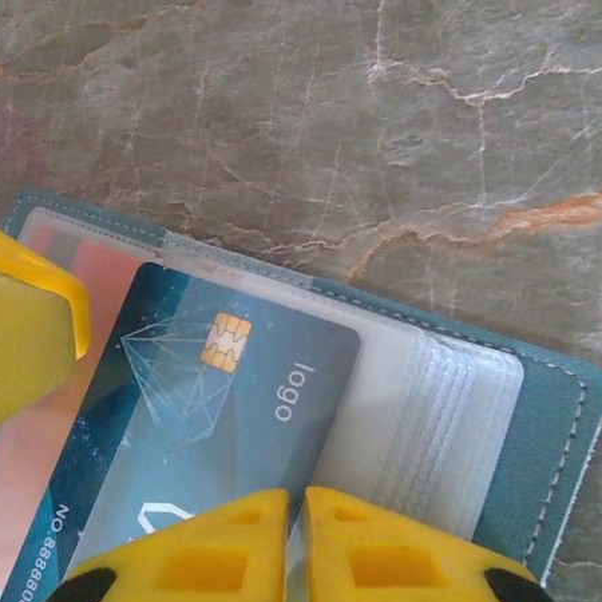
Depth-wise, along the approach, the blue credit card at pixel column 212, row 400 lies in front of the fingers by 0.7 in.
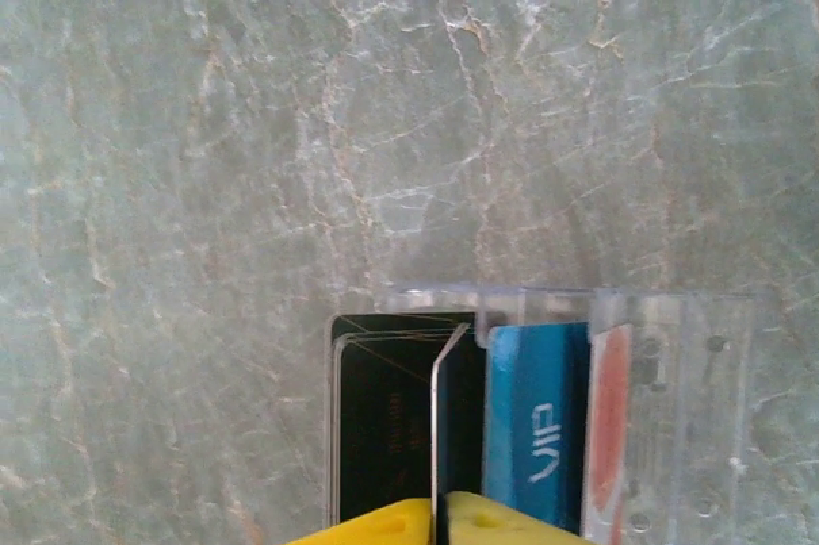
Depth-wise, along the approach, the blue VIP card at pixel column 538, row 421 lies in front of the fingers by 1.8 in.
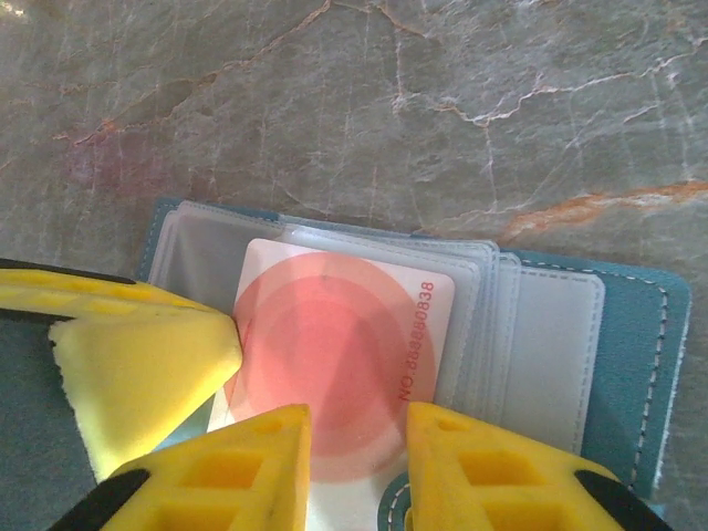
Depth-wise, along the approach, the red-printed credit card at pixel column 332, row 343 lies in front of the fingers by 0.8 in.
